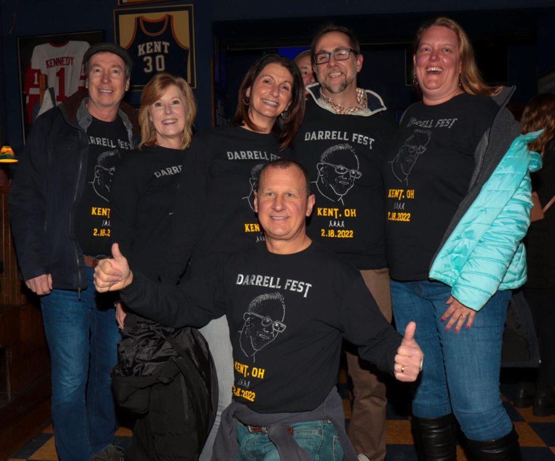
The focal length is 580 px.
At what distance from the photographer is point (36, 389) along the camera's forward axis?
3547mm

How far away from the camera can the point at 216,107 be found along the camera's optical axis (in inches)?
249

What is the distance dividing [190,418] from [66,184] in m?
1.20

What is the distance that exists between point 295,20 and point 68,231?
427 cm

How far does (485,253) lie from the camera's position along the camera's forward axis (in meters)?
2.04

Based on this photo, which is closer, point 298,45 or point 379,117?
point 379,117

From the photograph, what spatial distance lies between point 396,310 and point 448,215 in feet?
1.55

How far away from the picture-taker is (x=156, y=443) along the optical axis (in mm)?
2178

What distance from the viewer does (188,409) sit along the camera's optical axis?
2137 mm

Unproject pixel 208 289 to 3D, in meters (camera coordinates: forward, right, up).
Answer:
(2.16, -0.26, -0.22)

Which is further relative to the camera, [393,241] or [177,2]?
[177,2]

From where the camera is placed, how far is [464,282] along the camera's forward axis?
2055 mm

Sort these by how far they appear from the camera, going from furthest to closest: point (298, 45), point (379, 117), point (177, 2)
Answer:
point (298, 45), point (177, 2), point (379, 117)

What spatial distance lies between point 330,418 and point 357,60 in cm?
156

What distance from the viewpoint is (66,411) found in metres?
2.63

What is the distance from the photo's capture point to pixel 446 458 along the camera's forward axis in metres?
2.41

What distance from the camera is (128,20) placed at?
6.14 m

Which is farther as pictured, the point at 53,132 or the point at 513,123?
the point at 53,132

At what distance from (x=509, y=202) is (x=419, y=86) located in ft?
2.18

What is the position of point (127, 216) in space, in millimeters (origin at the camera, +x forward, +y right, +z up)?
(2539, -659, 62)

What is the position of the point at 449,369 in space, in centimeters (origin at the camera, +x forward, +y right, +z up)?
(216, 64, -52)

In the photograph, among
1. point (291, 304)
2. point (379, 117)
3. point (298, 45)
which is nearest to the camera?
point (291, 304)

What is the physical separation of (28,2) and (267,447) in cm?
606
